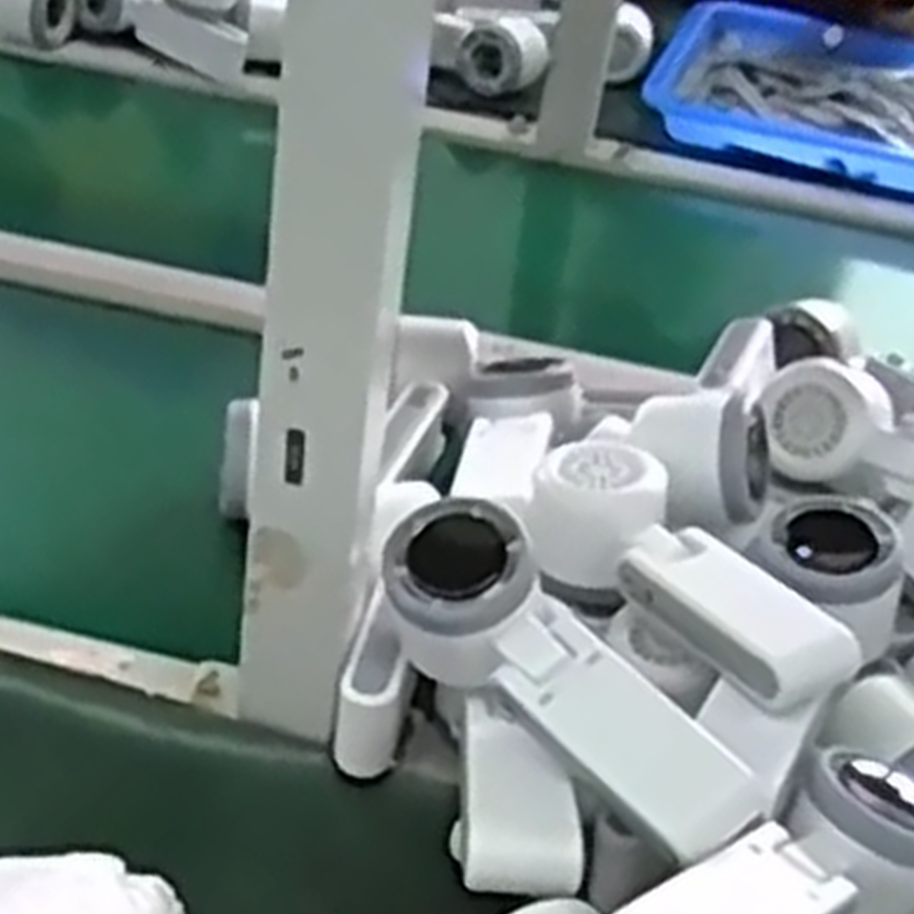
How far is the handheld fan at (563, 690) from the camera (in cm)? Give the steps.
Opposite edges: (401, 521), (711, 852)
Real size ≈ 16.6 cm
Apparent size = √((711 − 401)² + (852 − 521)²) = 453 px
Focal length ≈ 1590 px
Depth = focal length × real size ÷ apparent size = 1590 × 16.6 ÷ 453 = 58.3 cm
